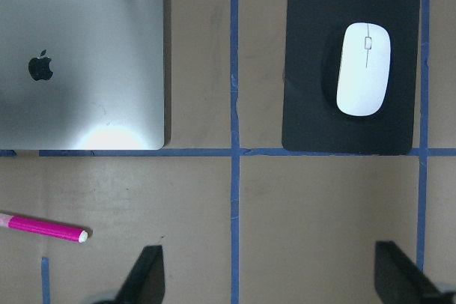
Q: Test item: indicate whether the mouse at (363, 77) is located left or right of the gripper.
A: Looks like right.
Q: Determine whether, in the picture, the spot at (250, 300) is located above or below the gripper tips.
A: In the picture, the spot at (250, 300) is below the gripper tips.
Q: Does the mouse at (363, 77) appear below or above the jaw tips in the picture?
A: The mouse at (363, 77) appears above the jaw tips in the picture.
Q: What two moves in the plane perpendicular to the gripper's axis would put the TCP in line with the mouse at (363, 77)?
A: It's 5.2 inches to the right and 3.4 inches up.
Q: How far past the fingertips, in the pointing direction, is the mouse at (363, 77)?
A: About 10.4 inches, forward only.
